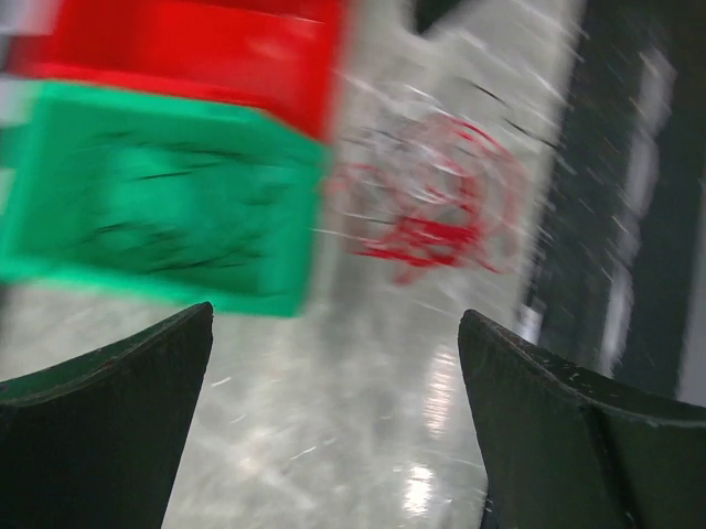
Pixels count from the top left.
Find which of pixel (162, 110) and pixel (686, 137) lies farther from the camera.
pixel (686, 137)

Quick one: depth of pixel (256, 21)? [inches] A rough figure will do.
13

Estimate the camera's range to pixel (590, 315). [inches] A rough figure will do.
12

From the camera, how far is pixel (661, 262)? [inches] A rough figure will do.
12

Work out how far pixel (686, 137) is from pixel (661, 262). [inches] A rough figure will do.
4

What's the camera depth reading for pixel (226, 162)? [inches] A rough figure will do.
13

Estimate how far from the lens pixel (574, 300) is. [inches] A rough figure will do.
12

